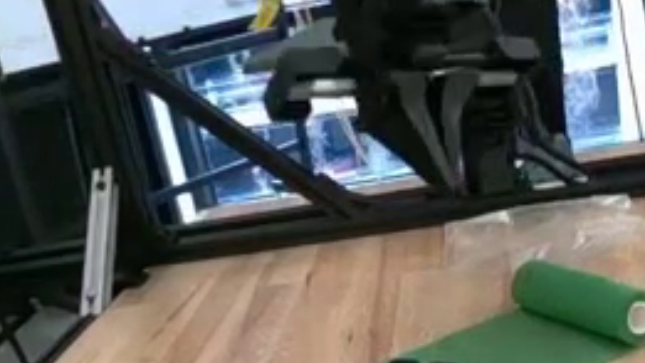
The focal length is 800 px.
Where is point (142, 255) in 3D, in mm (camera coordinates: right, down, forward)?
(-180, 76, 803)

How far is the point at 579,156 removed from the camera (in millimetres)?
806

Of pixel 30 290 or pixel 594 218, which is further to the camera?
pixel 30 290

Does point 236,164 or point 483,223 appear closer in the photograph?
point 483,223

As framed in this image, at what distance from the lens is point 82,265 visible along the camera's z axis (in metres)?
0.826

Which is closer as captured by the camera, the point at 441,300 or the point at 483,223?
the point at 441,300

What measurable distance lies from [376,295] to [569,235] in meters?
0.166

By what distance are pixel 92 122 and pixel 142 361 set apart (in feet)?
0.913

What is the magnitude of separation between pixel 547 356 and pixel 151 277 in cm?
42.8

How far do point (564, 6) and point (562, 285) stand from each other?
720mm

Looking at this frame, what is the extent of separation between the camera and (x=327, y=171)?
2.565 feet

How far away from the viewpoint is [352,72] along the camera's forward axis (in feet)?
1.628

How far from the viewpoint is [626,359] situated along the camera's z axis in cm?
45.0

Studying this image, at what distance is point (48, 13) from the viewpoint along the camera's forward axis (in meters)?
0.757

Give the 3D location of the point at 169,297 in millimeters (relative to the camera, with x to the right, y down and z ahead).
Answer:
(-136, 105, 711)

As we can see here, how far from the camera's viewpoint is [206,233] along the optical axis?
826 millimetres

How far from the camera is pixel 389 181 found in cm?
82.9

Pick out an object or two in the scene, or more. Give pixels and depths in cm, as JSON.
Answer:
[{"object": "small green roll", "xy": [584, 300], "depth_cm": 48.1}]
